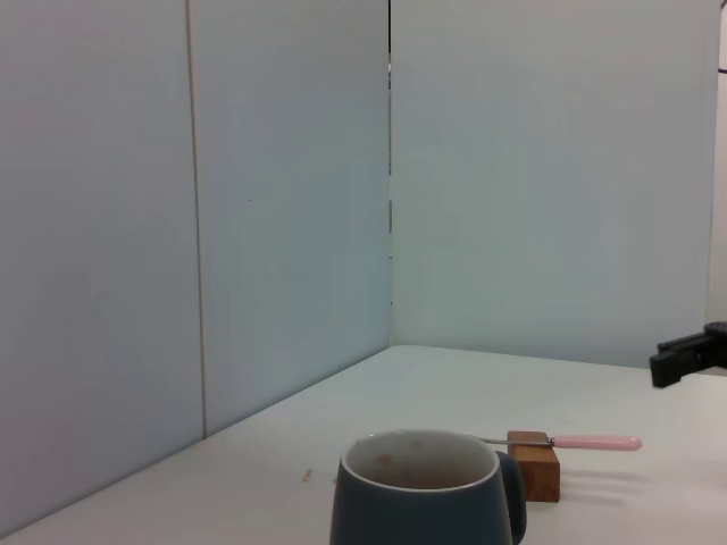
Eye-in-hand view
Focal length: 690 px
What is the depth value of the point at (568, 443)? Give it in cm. 52.8 cm.
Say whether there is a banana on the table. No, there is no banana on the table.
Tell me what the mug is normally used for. It is normally used for holding drinks such as coffee or tea.
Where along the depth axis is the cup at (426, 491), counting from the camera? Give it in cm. 30.4 cm.
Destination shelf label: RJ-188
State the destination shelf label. The destination shelf label is RJ-188.
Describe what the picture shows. A dark blue-grey mug sits on a white surface in front of a small brown wooden block with a pink-handled utensil resting on it, with pale panels behind and a dark object at the right edge.
